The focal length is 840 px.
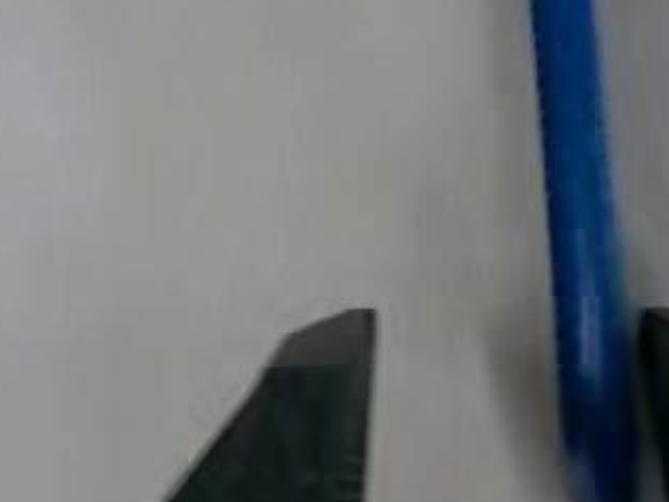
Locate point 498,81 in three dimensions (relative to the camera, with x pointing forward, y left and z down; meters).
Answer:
(0.116, -0.023, -0.024)

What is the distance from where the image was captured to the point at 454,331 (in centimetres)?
11.0

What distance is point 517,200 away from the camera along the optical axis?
110 millimetres

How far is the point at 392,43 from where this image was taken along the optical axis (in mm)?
129

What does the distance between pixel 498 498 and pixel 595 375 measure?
19mm

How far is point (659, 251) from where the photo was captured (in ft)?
0.325

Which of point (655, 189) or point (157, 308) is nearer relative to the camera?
point (655, 189)

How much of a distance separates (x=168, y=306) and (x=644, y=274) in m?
0.077

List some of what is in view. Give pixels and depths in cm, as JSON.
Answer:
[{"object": "blue cutter", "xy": [576, 210], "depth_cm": 10.1}]

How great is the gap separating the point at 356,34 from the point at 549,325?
0.058m

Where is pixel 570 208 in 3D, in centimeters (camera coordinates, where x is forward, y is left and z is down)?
(10.2, -2.9, -0.5)

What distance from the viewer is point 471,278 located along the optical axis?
0.111 metres

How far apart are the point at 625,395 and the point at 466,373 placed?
2.1cm

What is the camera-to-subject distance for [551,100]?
0.106m

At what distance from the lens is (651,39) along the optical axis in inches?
4.21

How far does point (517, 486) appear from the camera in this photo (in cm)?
9.7
